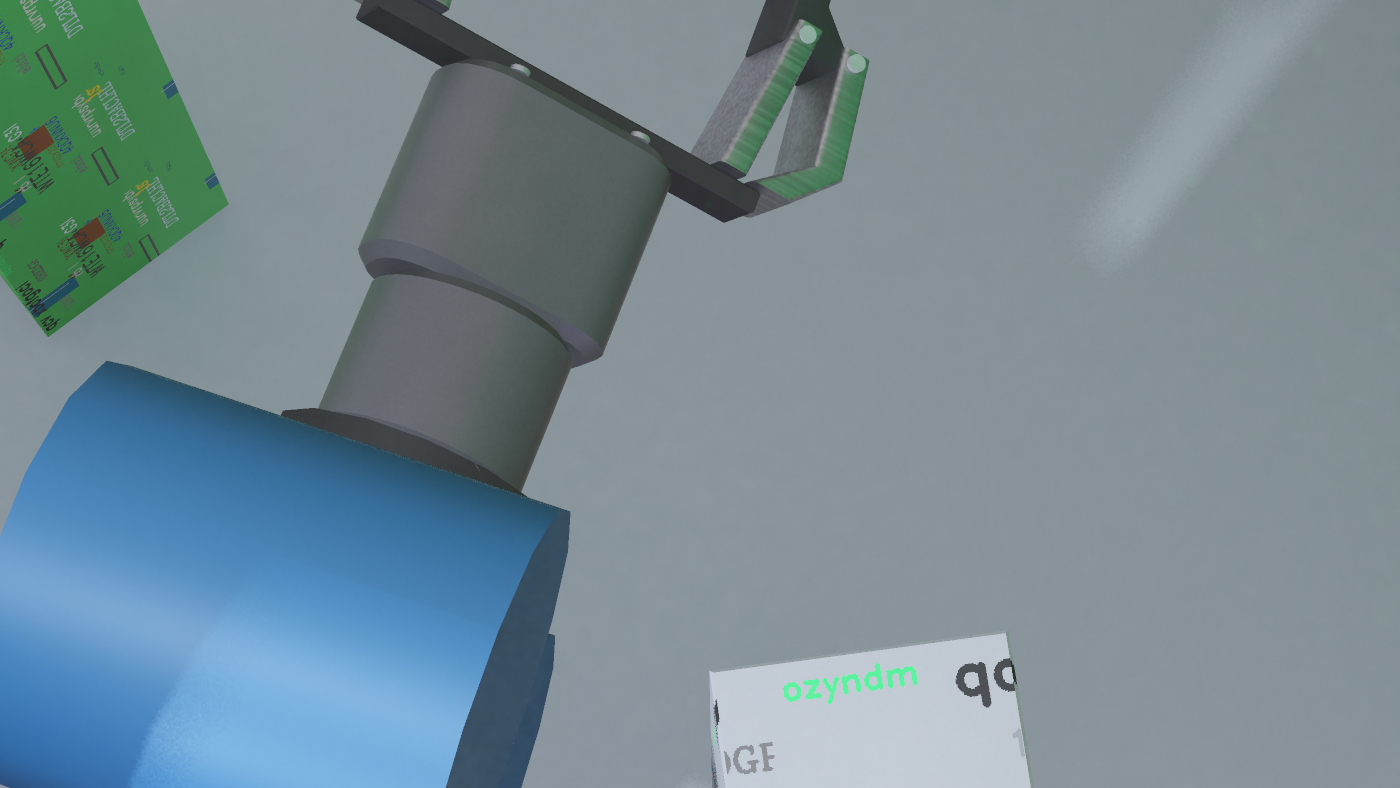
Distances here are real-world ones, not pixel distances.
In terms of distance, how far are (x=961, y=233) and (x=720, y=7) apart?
10.5 centimetres

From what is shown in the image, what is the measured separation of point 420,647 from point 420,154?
0.194 meters

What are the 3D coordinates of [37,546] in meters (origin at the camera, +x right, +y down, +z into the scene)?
(-0.123, 0.028, 0.622)

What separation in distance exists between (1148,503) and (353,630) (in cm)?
43.4

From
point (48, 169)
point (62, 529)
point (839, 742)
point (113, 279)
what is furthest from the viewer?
point (113, 279)

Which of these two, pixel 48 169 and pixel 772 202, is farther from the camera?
pixel 48 169

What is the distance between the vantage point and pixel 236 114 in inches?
40.89

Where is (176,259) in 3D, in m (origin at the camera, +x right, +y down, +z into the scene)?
(-0.160, -0.041, 1.026)

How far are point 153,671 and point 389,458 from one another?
0.064 meters

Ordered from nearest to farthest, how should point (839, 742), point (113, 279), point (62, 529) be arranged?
point (62, 529) < point (839, 742) < point (113, 279)

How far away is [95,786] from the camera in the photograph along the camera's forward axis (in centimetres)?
63.5

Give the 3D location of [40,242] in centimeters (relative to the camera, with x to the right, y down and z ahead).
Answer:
(-18.8, -4.3, 95.6)

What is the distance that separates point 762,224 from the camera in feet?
3.373

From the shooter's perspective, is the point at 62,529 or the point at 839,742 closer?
the point at 62,529

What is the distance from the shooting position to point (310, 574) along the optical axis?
2.035 ft

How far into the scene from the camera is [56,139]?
0.906 meters

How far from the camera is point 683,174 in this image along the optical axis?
0.813 metres

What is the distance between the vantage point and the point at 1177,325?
101.8 cm

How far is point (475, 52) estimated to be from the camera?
0.791m

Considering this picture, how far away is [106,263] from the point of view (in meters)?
1.002

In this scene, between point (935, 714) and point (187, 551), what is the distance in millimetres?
228

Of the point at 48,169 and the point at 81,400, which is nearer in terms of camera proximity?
the point at 81,400
